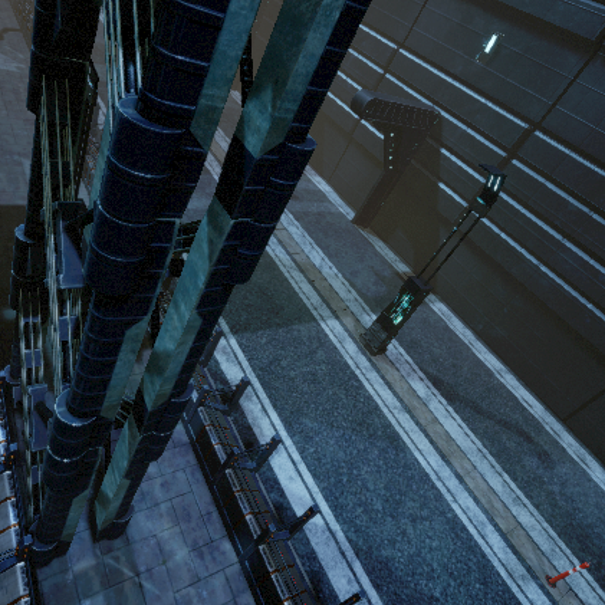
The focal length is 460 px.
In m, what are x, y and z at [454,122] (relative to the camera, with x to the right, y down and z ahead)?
(4.91, -5.99, 15.42)

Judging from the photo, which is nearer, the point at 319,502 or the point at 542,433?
the point at 319,502

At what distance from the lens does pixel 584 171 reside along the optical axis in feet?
42.8

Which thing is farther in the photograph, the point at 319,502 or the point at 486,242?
the point at 486,242

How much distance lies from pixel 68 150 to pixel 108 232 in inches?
88.0

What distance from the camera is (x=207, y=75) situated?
2.32 metres

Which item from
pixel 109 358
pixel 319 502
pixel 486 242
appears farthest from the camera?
pixel 486 242

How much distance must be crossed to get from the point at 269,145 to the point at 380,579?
27.0 feet

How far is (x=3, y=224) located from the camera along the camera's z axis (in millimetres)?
10134

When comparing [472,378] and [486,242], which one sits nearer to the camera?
[472,378]

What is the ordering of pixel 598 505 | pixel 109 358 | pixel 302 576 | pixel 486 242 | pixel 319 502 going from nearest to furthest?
pixel 109 358
pixel 302 576
pixel 319 502
pixel 598 505
pixel 486 242

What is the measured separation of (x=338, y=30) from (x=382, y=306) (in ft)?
41.4

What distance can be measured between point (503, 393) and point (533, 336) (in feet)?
6.41

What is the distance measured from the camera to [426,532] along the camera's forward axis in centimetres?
978

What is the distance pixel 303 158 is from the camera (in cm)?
312

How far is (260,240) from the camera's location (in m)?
3.54

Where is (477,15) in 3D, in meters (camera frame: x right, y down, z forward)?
(5.48, -9.18, 14.61)

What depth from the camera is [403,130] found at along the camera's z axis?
49.9ft

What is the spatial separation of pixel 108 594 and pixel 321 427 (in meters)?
5.11

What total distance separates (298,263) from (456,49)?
8.87 metres

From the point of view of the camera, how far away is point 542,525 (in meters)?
11.4

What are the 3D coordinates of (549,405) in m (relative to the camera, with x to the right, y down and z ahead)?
(6.98, 2.86, 14.78)

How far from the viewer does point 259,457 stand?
8443mm
